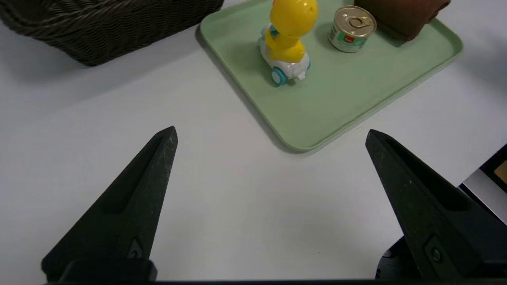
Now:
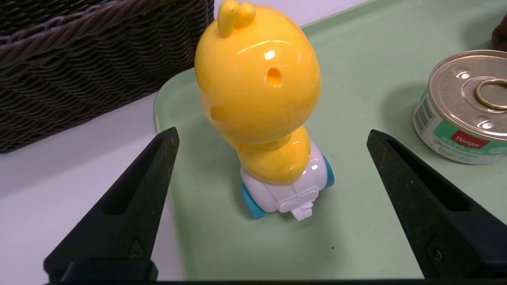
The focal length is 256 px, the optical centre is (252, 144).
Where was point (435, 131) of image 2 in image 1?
[337, 38]
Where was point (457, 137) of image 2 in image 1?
[345, 38]
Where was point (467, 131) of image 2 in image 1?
[348, 35]
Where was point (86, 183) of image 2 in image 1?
[167, 77]
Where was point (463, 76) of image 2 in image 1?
[345, 15]
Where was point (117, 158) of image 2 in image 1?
[181, 63]
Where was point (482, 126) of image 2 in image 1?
[352, 33]
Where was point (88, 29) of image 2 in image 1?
out of view
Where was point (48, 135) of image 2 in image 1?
[123, 53]
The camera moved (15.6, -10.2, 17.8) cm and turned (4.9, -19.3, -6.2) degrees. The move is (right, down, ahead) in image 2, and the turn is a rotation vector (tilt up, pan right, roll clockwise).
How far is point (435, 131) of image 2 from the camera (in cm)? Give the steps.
Match in image 1: (337, 38)
Lens distortion: small
With the camera's turn undone = (337, 38) rotated by (-4.9, 19.3, 6.2) degrees = (457, 61)
Disparity in y = 61 - 131 = -70 px
Pixels from centre = 61 - 144 = -83 px
Depth = (focal length * move down - pixels from centre * move ahead) / disparity = (256 * (-10.2) - (-83) * 17.8) / (-70) = (-2611.2 - (-1477.4)) / (-70) = -1133.8 / (-70) = 16.2 cm
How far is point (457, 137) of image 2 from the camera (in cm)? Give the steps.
Match in image 1: (345, 38)
Lens distortion: small
With the camera's turn undone = (345, 38) rotated by (-4.9, 19.3, 6.2) degrees = (468, 61)
Disparity in y = 61 - 137 = -76 px
Pixels from centre = 61 - 144 = -83 px
Depth = (focal length * move down - pixels from centre * move ahead) / disparity = (256 * (-10.2) - (-83) * 17.8) / (-76) = (-2611.2 - (-1477.4)) / (-76) = -1133.8 / (-76) = 14.9 cm
